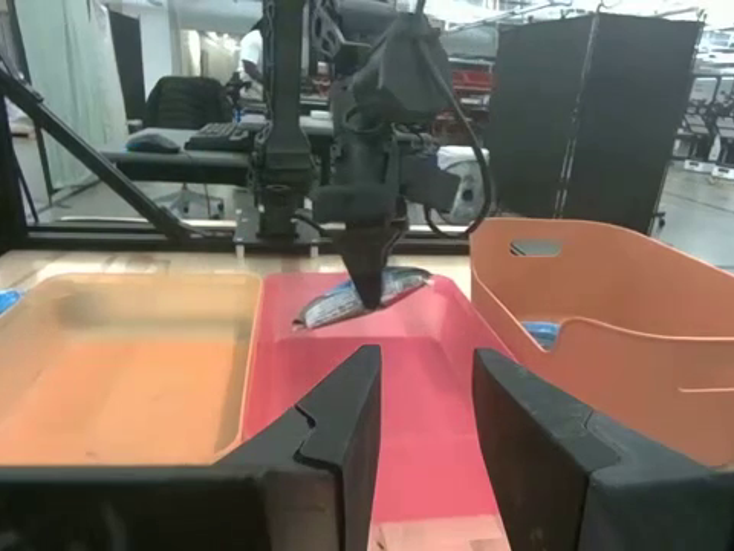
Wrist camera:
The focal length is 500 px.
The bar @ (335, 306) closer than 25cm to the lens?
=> No
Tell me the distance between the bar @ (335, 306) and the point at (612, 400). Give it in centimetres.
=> Best guess: 24.2cm.
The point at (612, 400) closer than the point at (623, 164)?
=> Yes
